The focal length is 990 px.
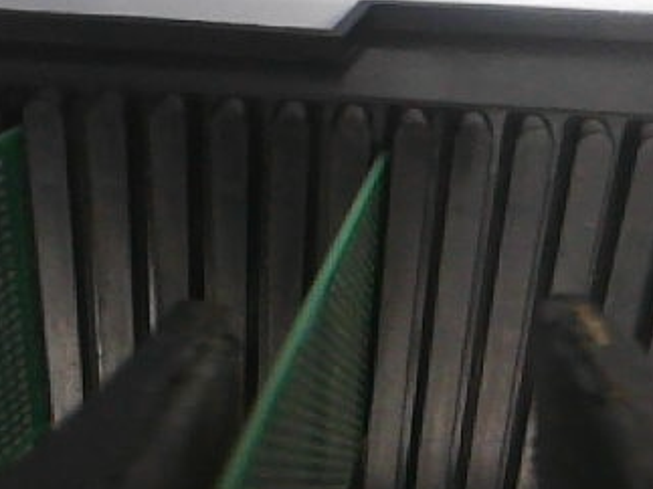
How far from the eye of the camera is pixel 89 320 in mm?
173

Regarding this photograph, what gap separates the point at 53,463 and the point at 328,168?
0.076 meters

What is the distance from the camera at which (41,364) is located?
0.575 ft

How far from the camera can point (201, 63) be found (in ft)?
0.517

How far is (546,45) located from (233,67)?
0.186ft

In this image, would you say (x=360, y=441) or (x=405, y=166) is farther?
(x=360, y=441)

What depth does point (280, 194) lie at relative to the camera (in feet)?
0.511

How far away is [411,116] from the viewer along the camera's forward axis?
0.149m

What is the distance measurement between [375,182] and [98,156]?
0.141 feet

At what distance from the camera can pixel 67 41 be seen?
161 mm

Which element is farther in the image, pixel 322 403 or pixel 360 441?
pixel 360 441

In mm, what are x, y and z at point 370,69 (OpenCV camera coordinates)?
(7, -28, 159)

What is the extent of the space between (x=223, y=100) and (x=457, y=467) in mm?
81

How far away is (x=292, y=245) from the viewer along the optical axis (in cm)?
16.0

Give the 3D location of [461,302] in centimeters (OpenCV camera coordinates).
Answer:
(2.2, 1.0, 16.5)

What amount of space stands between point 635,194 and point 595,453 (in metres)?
0.063

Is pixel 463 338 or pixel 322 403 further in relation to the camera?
pixel 463 338

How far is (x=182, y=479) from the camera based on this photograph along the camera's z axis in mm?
89

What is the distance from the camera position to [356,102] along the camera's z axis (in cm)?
15.1

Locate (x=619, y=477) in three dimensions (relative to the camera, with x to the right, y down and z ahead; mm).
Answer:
(28, 22, 95)

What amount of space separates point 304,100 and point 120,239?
0.038 metres
